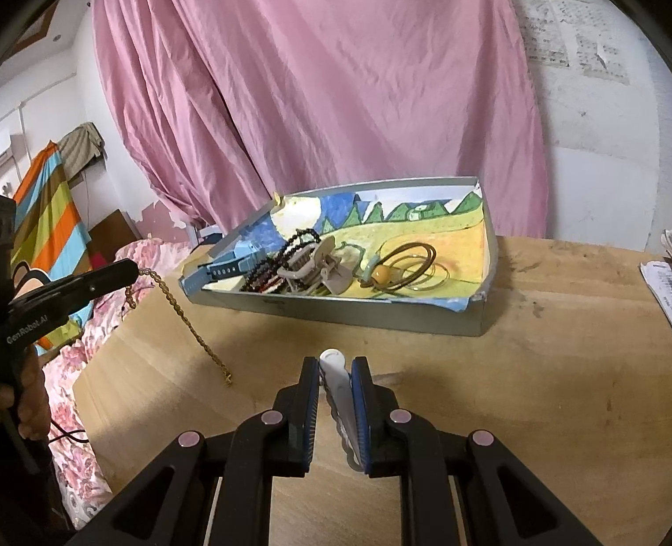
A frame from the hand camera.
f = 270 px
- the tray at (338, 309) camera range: 0.202 metres.
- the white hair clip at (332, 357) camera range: 0.117 metres.
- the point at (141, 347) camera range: 0.286 metres.
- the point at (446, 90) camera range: 0.548 metres.
